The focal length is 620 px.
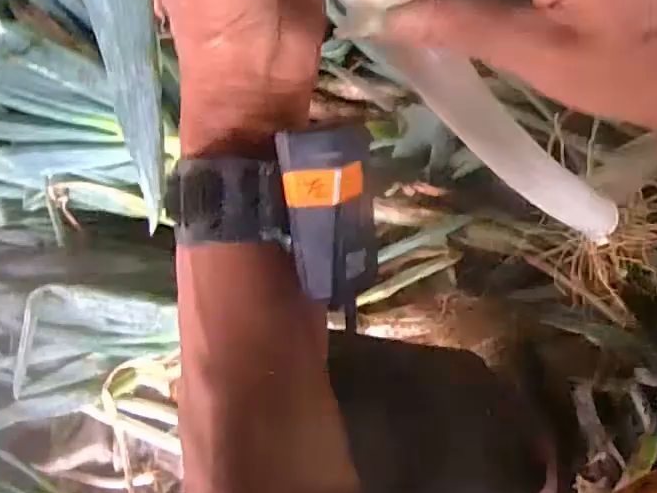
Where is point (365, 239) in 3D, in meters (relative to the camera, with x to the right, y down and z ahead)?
(0.015, -0.003, 0.256)

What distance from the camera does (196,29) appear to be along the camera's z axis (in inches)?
9.68

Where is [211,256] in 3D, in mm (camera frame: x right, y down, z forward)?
(-51, 4, 263)

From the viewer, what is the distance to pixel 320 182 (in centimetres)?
24.1

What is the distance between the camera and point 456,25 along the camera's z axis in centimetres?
21.1

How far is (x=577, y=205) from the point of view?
0.353 meters

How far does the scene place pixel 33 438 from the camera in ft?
2.959

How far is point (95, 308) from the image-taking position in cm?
75.7

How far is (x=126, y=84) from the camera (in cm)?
31.7

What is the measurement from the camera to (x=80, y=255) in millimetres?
812

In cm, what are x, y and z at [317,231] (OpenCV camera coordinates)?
(-0.5, -0.6, 24.9)

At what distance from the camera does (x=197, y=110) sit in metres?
0.258
